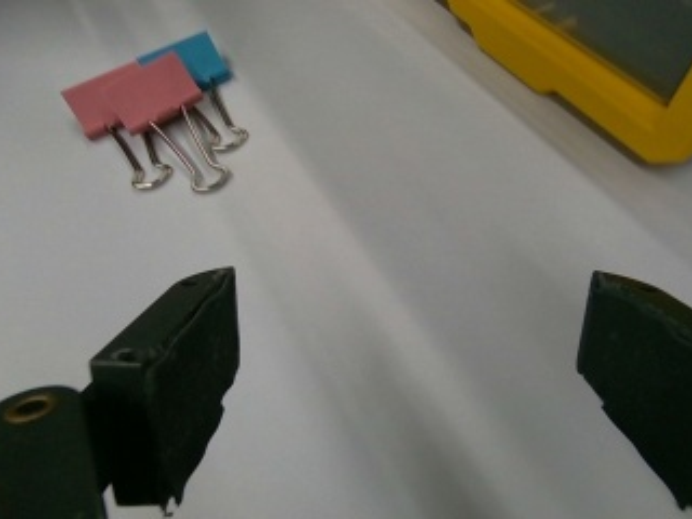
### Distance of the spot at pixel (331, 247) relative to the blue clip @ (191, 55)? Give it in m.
About 0.143 m, straight-line.

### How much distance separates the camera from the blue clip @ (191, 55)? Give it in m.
I'd estimate 0.259 m.

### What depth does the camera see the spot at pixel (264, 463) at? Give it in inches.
I'd estimate 6.5 in.

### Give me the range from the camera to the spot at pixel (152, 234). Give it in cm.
22.1 cm.

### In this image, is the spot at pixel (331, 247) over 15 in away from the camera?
No

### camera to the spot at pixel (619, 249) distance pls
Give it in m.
The camera is 0.189 m from the spot at pixel (619, 249).

